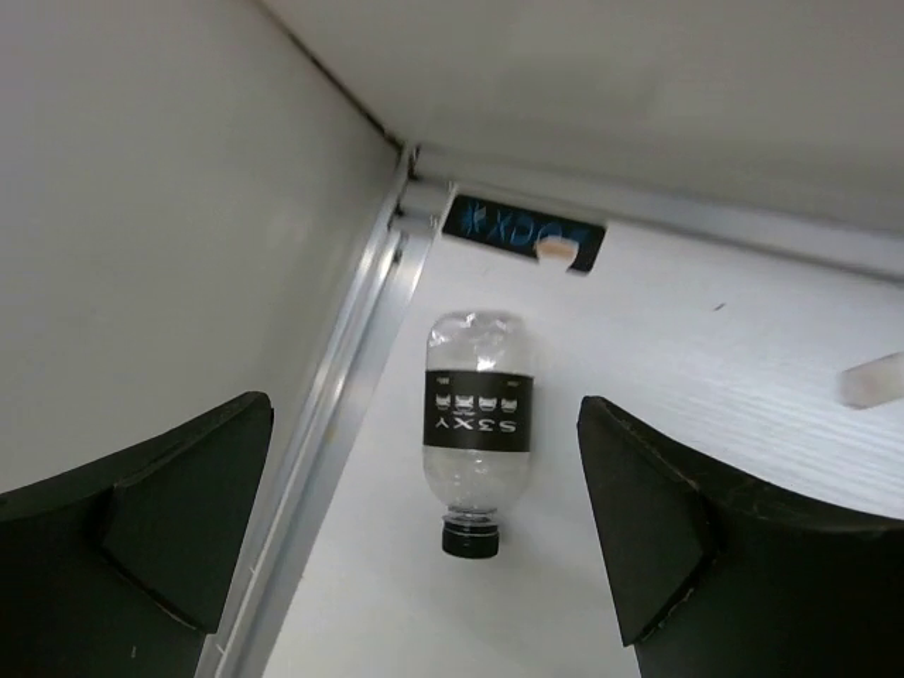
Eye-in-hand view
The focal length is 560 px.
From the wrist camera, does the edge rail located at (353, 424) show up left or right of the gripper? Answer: left
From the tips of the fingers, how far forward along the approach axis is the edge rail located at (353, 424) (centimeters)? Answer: 13.2
